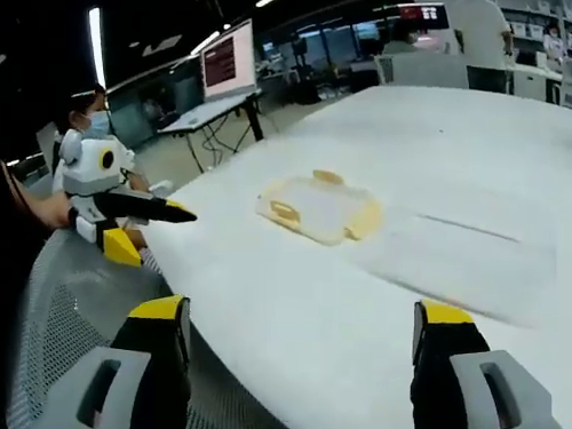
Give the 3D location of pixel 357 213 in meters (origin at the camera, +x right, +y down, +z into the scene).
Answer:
(0.097, -0.001, 0.323)

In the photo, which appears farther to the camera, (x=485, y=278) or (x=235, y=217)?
(x=235, y=217)

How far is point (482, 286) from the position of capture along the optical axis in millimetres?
172

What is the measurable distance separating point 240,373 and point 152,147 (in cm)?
560.3

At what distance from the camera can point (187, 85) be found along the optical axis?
4.53 meters

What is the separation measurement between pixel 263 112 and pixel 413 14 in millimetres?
3780

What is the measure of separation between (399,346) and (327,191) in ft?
0.87

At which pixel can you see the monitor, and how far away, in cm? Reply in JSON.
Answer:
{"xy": [227, 60], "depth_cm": 70.6}

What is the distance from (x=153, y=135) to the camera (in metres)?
4.61

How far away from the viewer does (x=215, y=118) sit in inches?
23.71

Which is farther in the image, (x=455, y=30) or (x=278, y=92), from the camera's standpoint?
(x=278, y=92)

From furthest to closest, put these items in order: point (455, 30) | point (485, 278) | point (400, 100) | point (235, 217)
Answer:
point (455, 30) > point (400, 100) > point (235, 217) > point (485, 278)

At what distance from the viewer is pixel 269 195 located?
434mm

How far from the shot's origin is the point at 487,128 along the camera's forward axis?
0.41 metres

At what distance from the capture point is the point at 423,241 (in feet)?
0.81

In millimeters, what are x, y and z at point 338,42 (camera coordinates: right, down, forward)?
(1021, -3427, 3912)

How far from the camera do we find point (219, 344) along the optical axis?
21.9 centimetres

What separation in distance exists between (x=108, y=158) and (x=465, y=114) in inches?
31.43
